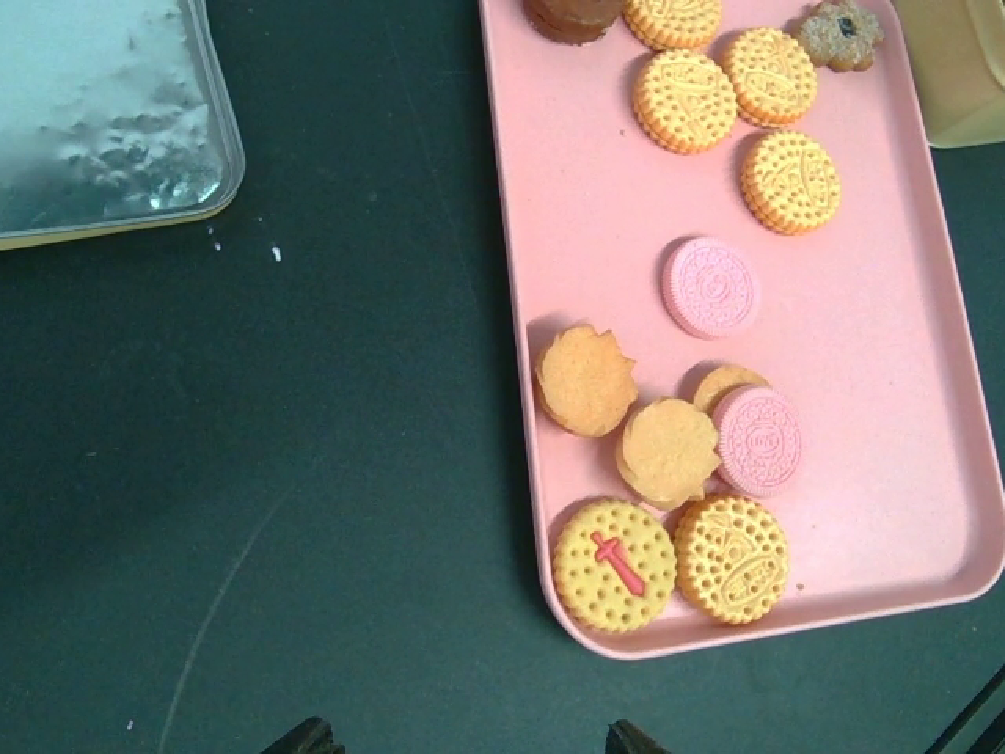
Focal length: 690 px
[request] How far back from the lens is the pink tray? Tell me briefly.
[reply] 29.5 cm.
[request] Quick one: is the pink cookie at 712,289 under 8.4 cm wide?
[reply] Yes.
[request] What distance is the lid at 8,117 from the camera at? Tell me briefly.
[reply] 23.0 cm from the camera.
